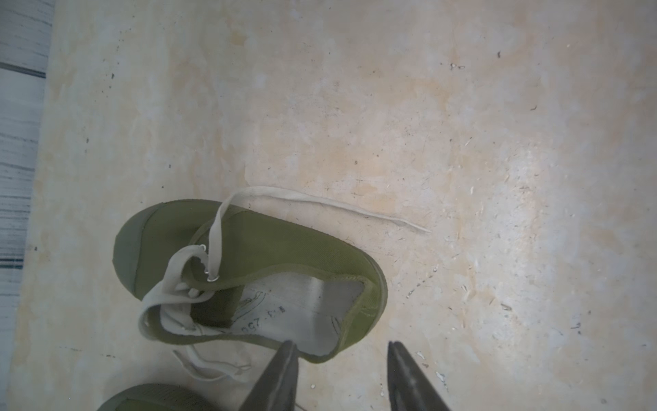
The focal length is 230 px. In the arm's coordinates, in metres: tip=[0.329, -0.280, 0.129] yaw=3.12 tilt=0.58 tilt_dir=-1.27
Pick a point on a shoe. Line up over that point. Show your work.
Shoe: pixel (263, 294)
Where the gripper would land: (362, 287)
Gap right in the picture ≈ -0.091 m
Gap up in the picture ≈ -0.007 m
Picture right, in the arm's axes = (cos(yaw), sin(yaw)) = (cos(3.12), sin(3.12)) = (-1.000, 0.022)
Picture up, in the arm's axes = (-sin(yaw), cos(yaw)) = (-0.022, -1.000)
Move = gap right × picture right + gap up × picture up = -0.091 × (-1.000, 0.022) + (-0.007) × (-0.022, -1.000) = (0.091, 0.005) m
Target = tip + move = (0.329, -0.280) + (0.091, 0.005) = (0.420, -0.275) m
Distance to move = √(0.091² + 0.005²) = 0.091 m
Already lined up (within 0.02 m)? 0.091 ≥ 0.02, so no
